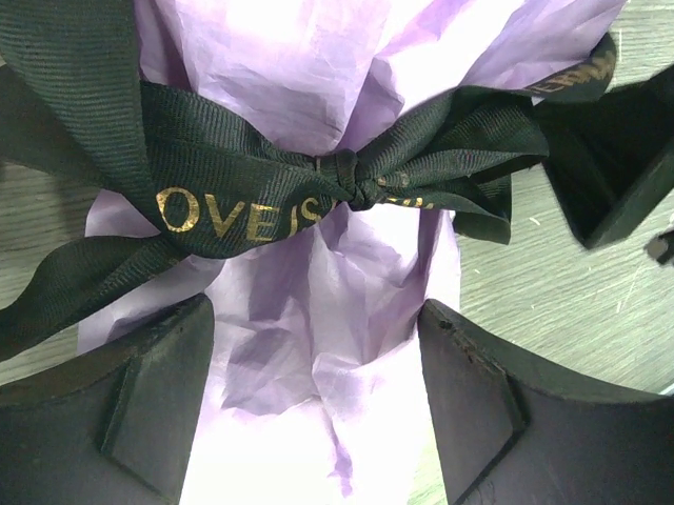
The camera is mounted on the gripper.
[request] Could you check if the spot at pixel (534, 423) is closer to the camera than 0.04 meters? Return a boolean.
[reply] False
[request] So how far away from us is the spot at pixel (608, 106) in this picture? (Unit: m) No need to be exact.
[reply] About 0.18 meters.
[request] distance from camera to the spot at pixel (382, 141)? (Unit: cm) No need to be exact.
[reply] About 10 centimeters.
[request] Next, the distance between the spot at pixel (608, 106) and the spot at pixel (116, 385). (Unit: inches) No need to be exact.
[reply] About 8 inches.
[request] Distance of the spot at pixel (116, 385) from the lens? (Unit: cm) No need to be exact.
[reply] About 8 centimeters.
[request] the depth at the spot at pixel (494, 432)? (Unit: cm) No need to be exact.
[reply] About 8 centimeters.
